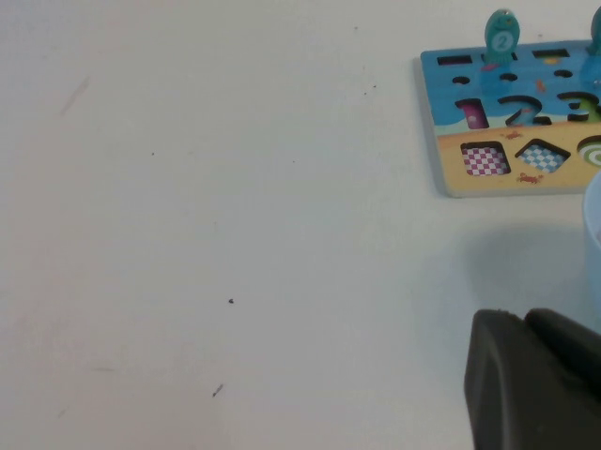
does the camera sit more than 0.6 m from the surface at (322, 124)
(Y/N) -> N
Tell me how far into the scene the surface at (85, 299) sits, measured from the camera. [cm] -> 30.2
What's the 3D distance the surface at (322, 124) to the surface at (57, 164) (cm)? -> 18.9
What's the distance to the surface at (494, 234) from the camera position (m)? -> 0.306
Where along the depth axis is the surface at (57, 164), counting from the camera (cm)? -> 40.5
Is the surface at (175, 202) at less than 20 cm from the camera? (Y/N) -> N
